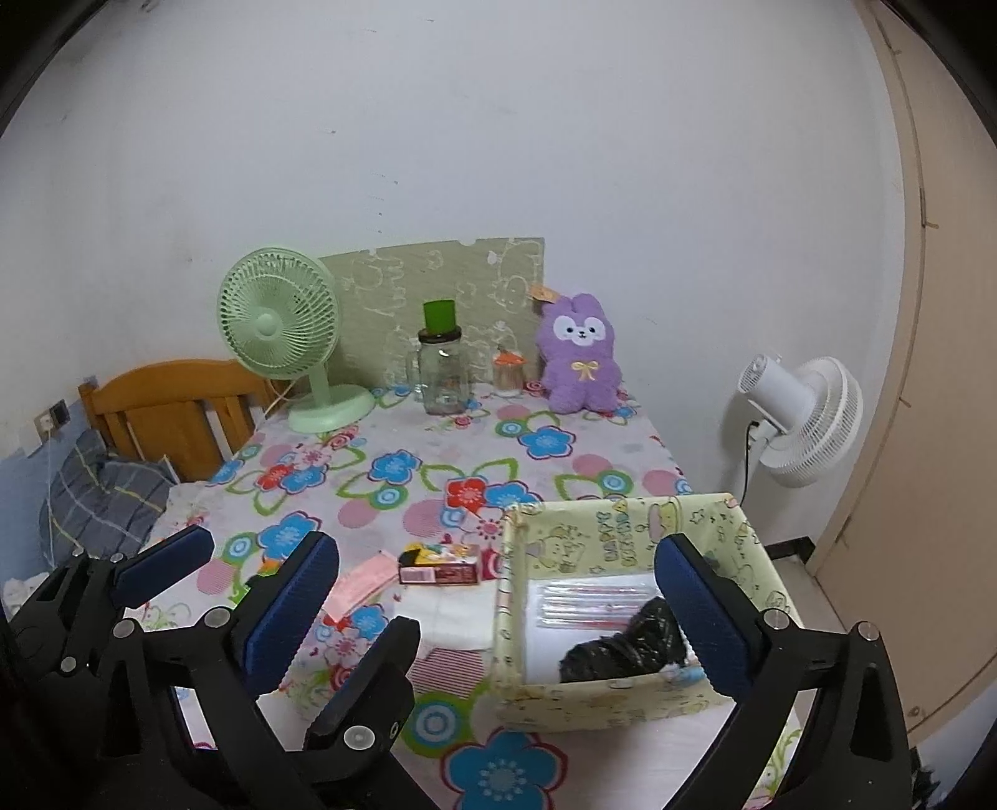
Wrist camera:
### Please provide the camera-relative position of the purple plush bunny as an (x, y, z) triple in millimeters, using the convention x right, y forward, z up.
[136, 611, 116]

